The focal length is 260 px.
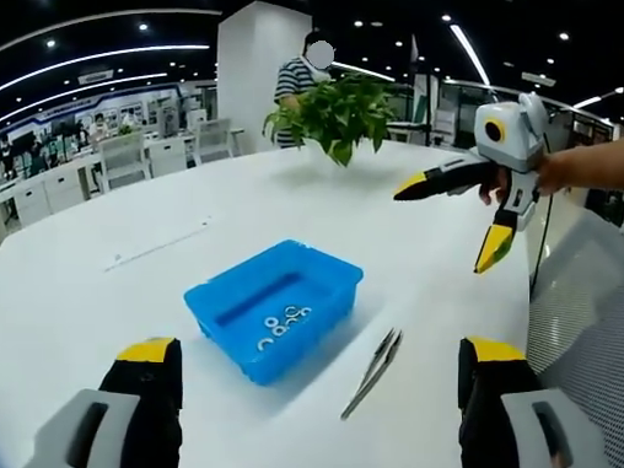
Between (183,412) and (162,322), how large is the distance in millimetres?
129

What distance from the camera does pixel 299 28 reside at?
2822 millimetres

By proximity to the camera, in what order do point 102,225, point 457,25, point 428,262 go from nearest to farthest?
point 428,262
point 102,225
point 457,25

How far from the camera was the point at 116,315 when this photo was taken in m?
0.266

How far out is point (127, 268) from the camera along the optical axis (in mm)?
362

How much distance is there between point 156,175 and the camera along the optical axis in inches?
85.35

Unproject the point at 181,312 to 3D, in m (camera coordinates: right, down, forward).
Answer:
(-0.167, 0.101, 0.290)

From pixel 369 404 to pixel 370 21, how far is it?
474.3cm

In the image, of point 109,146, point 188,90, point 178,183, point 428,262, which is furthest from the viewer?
point 188,90

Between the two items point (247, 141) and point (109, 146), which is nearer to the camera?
point (109, 146)

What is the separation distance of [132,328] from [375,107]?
0.776 m

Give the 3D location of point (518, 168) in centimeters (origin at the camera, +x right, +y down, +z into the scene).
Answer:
(21.6, -6.7, 20.2)

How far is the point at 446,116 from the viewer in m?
4.922

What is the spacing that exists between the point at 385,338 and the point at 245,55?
3.505 meters

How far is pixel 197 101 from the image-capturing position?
471.3 cm

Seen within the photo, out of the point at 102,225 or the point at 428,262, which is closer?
the point at 428,262

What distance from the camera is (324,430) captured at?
6.69 inches

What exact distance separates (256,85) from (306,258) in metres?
3.087

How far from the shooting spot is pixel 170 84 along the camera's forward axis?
4.263 m

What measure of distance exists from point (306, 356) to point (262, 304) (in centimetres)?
9.5

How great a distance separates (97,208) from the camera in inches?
24.64

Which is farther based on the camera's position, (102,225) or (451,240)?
(102,225)

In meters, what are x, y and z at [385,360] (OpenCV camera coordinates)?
(0.073, 0.129, 0.235)
